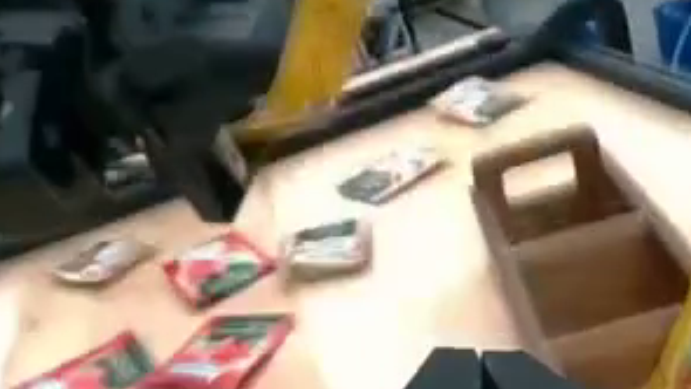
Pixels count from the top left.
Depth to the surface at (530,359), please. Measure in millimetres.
The surface at (530,359) sits about 94 millimetres away.
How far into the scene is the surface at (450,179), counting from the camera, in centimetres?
I'd say 59.6 centimetres.
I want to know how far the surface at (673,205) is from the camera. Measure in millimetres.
453 millimetres from the camera.
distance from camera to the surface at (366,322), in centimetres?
It's 44.3 centimetres away.
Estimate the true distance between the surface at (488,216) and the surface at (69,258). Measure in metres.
Looks like 0.427 metres.
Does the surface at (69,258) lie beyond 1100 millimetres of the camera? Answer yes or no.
No.
